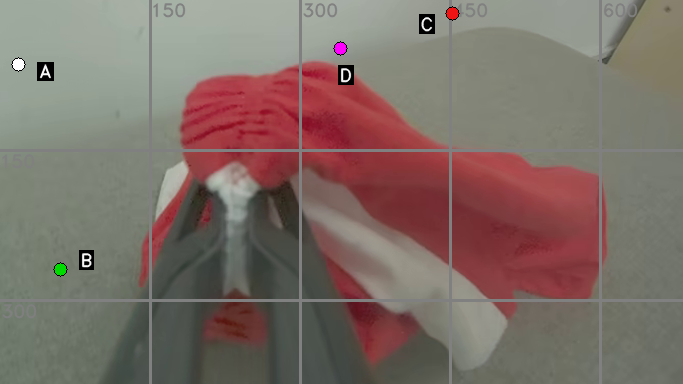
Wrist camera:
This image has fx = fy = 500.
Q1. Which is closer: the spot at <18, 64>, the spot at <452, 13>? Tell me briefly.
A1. The spot at <18, 64> is nearer the lens.

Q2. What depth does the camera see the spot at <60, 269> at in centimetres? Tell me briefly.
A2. Around 24.6 cm.

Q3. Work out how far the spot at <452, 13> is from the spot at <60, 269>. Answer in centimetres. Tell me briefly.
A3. It comes to 68.3 cm.

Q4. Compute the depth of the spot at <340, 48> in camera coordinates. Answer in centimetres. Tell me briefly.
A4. The depth is 65.9 cm.

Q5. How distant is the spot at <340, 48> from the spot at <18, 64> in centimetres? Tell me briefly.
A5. Approximately 39.8 cm.

